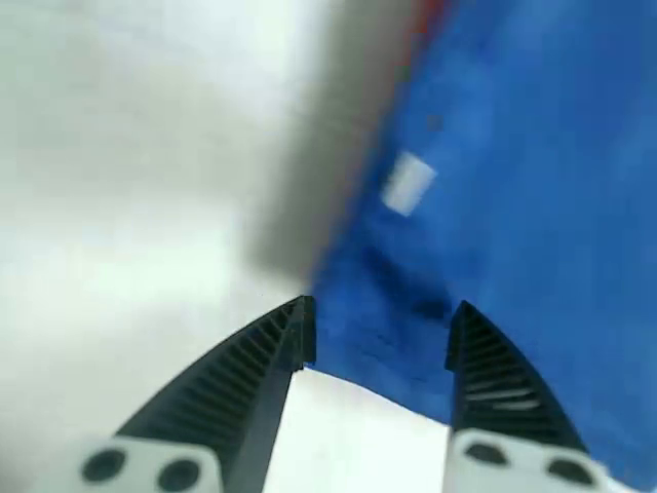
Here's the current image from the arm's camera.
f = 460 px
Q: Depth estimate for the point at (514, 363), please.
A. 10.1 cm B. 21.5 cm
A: A
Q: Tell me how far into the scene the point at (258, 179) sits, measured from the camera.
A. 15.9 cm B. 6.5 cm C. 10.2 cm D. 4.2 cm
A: A
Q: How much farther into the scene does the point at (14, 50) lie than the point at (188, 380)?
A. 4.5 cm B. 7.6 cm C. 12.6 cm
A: A
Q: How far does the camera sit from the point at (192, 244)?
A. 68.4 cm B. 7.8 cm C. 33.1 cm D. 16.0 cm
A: D
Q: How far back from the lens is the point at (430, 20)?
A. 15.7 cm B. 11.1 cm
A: A
